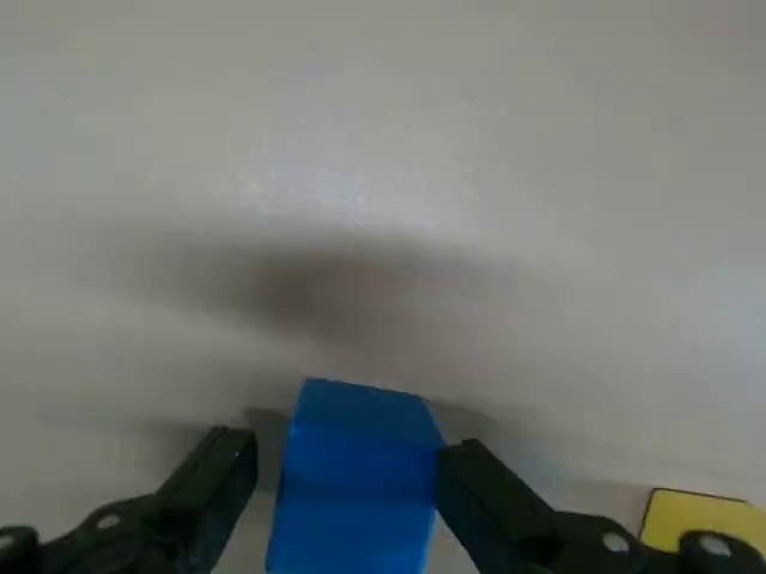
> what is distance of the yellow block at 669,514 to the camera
About 19.3 cm.
